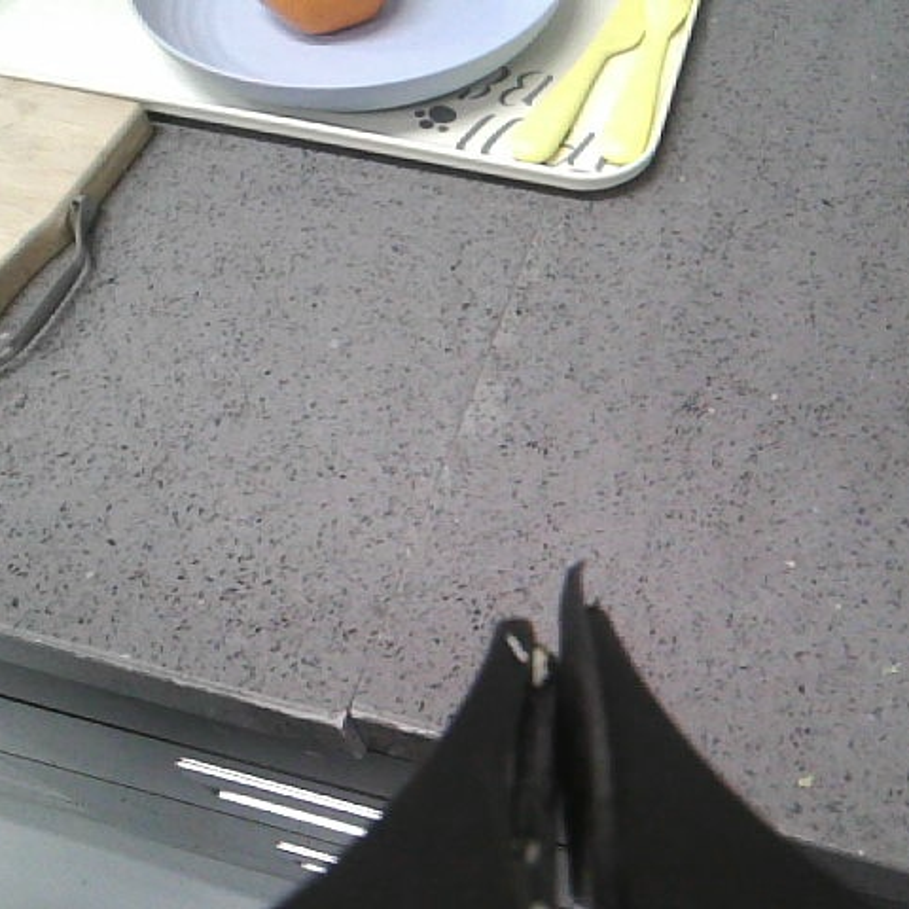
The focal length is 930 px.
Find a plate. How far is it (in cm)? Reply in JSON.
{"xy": [423, 48], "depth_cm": 47.0}
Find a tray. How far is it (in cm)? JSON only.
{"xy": [91, 46], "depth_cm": 48.0}
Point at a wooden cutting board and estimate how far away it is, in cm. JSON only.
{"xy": [23, 146], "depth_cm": 41.9}
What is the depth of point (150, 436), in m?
0.350
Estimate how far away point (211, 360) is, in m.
0.371
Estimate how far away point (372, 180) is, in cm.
42.9
